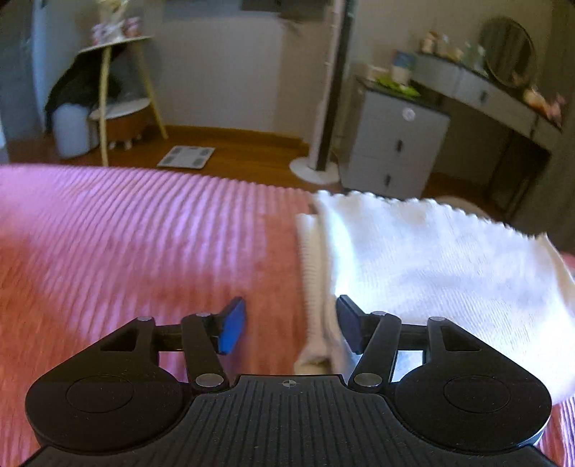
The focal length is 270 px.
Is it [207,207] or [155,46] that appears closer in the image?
[207,207]

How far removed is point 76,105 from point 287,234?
1704 mm

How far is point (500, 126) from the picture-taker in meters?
1.189

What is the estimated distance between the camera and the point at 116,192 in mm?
287

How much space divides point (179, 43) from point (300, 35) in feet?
2.308

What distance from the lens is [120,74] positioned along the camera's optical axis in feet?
4.035

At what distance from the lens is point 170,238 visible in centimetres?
24.3

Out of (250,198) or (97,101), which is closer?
(250,198)

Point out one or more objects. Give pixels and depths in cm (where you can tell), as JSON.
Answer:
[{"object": "shelf stand", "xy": [127, 108], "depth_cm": 120.6}, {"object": "tall white fan", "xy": [323, 108], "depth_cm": 113.3}, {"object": "pink ribbed bedspread", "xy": [144, 234], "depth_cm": 24.4}, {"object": "grey drawer cabinet", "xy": [391, 144], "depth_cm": 104.4}, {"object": "white knitted garment", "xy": [423, 259]}, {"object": "bathroom scale", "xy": [187, 157], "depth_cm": 135.0}]

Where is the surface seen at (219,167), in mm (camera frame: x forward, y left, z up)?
(1316, 355, 363)

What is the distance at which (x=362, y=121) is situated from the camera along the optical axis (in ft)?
3.274

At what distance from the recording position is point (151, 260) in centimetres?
22.2

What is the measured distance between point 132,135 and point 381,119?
1.408 m

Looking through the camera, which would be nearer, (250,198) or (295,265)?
(295,265)

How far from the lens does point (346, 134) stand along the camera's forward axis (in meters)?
1.192

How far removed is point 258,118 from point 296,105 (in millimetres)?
238

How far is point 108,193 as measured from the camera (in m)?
0.284

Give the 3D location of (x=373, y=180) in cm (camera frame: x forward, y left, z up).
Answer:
(117.9, -38.5, 26.3)
